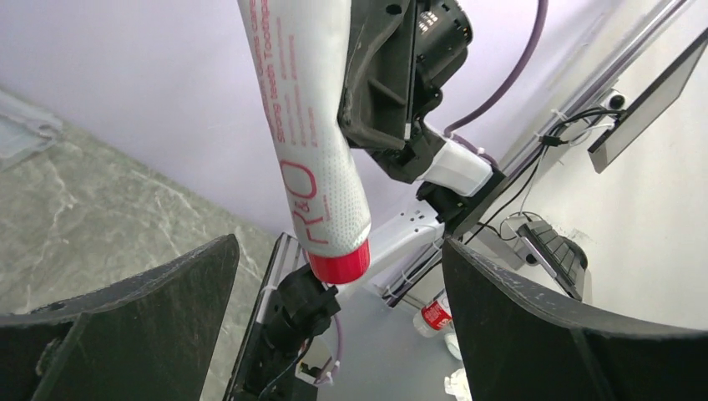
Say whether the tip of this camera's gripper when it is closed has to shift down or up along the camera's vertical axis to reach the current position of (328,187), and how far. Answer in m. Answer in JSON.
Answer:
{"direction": "up", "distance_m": 0.022}

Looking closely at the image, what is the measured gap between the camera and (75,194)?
561 millimetres

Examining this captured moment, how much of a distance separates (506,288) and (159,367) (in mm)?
90

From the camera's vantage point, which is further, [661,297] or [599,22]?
[661,297]

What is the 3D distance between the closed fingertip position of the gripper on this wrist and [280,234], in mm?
691

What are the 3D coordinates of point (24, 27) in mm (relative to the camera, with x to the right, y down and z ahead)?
(-571, -305, 622)

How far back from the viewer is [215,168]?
0.745 metres

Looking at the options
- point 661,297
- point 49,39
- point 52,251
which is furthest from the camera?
point 661,297

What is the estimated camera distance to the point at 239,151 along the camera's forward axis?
2.391 ft

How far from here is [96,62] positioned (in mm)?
649

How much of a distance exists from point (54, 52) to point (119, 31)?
0.430ft

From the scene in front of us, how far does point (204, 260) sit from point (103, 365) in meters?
0.048

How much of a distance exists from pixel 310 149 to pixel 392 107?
0.285ft

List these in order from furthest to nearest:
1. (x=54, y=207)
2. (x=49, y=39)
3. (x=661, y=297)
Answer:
(x=661, y=297)
(x=49, y=39)
(x=54, y=207)

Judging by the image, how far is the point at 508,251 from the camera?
2.640ft

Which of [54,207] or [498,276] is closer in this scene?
[498,276]

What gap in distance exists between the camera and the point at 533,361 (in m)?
0.073

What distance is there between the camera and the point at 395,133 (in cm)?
18.6

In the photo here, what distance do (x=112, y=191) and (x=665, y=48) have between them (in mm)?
1017

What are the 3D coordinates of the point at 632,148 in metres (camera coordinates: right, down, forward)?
(0.603, -0.118, 0.769)

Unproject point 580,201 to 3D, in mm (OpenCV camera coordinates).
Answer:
(531, -2, 834)

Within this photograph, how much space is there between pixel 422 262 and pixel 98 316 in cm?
79.3

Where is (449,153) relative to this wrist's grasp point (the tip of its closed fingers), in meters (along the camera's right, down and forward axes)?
(0.113, -0.072, 0.250)

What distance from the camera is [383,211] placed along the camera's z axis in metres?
0.800

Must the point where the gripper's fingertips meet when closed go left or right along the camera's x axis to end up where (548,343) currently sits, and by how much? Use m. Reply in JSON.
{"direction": "right", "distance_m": 0.043}

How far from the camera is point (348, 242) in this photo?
0.444 ft

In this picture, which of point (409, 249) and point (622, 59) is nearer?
point (409, 249)
